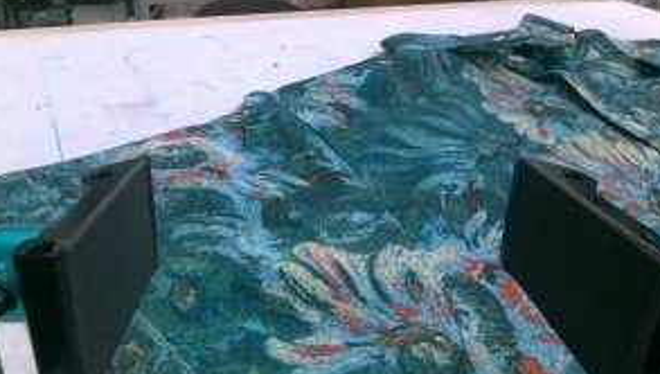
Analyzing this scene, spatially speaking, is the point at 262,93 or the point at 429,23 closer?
the point at 262,93

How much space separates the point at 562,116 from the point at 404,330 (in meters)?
0.22

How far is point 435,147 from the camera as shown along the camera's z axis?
25.9 centimetres

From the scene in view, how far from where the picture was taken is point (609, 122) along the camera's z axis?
1.037 ft

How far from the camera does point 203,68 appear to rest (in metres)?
0.32

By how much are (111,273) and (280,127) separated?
17.8cm

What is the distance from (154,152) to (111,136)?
0.03m

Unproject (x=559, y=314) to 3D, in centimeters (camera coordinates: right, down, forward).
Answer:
(4.1, 2.3, 9.2)

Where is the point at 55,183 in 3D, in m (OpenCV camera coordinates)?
(-0.117, -0.001, 0.198)

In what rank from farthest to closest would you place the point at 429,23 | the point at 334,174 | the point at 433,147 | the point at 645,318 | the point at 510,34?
the point at 429,23
the point at 510,34
the point at 433,147
the point at 334,174
the point at 645,318

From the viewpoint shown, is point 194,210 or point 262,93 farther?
point 262,93

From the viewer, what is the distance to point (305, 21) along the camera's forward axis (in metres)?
0.42

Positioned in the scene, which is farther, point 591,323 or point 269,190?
point 269,190

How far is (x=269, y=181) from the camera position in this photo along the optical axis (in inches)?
8.56

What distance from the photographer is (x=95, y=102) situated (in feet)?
0.86

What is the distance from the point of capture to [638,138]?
0.30 m

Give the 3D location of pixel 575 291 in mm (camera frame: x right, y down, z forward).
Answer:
(42, 18, 88)

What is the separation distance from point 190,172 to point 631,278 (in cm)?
17.9

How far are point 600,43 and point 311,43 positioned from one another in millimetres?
250

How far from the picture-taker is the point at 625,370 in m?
0.08

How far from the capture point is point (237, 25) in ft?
1.29

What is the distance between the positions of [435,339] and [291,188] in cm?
9.2

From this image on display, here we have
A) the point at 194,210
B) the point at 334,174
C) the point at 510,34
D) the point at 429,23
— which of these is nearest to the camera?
the point at 194,210
